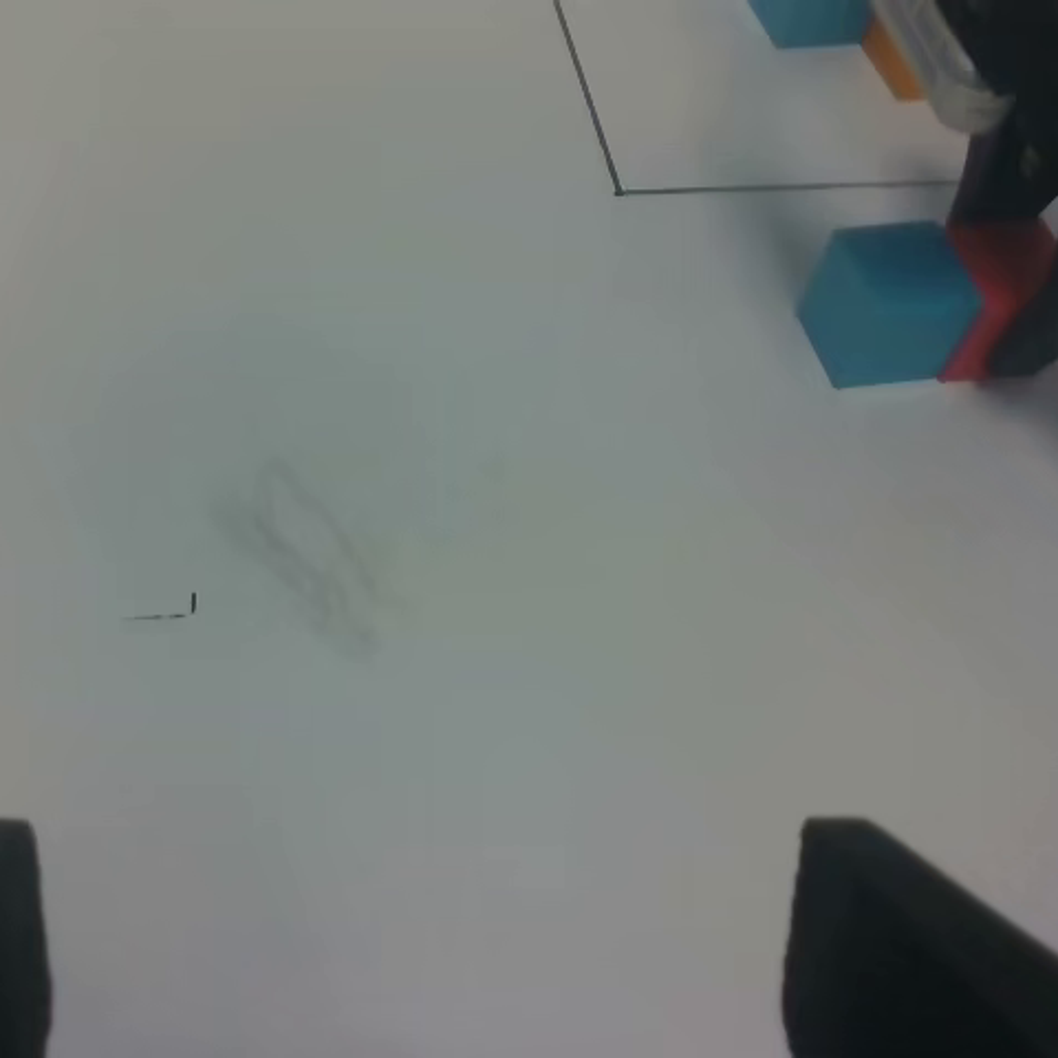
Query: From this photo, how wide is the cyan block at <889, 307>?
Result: Approx. 5.8 cm
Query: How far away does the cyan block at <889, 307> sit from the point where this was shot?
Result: Approx. 43.1 cm
